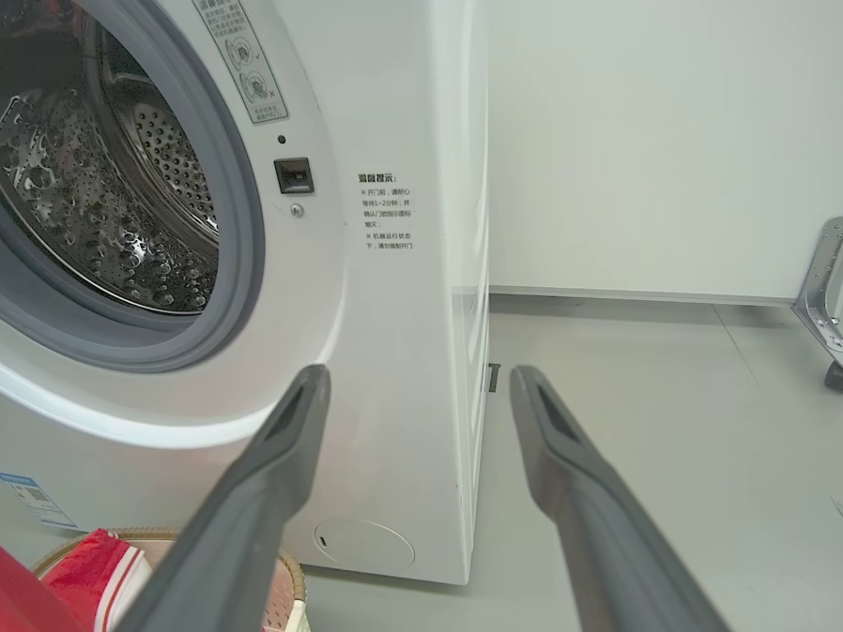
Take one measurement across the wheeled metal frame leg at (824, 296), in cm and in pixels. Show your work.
Real size ≈ 24.7 cm
Endpoints: (818, 241), (836, 390)
Apparent size = √((836 − 818)² + (390 − 241)²) = 150 px
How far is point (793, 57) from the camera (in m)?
0.602
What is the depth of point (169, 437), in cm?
43.4
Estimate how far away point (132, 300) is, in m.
0.475
